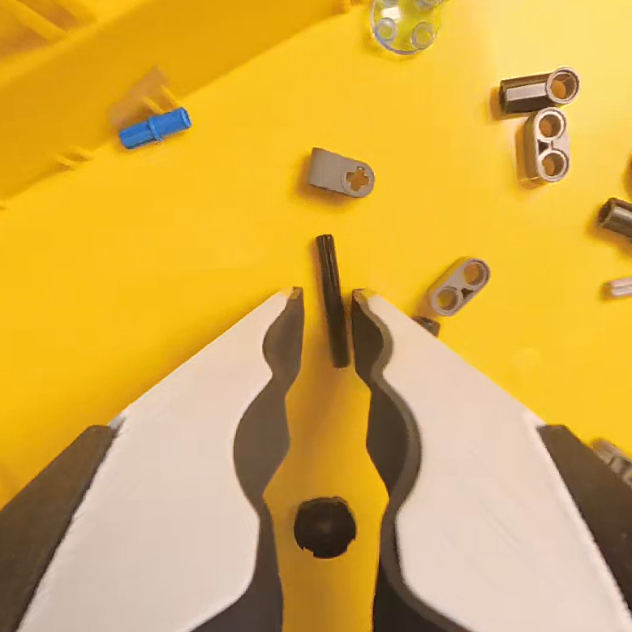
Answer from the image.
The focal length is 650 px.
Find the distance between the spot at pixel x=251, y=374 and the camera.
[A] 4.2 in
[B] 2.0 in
A
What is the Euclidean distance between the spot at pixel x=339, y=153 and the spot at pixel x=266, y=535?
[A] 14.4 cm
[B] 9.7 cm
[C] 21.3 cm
B
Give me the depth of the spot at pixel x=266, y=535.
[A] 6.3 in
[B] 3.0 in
B
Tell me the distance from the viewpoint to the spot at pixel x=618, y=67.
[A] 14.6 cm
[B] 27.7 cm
A
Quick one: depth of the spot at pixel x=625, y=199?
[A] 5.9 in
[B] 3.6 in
A
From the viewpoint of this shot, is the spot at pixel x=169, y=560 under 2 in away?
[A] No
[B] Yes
A
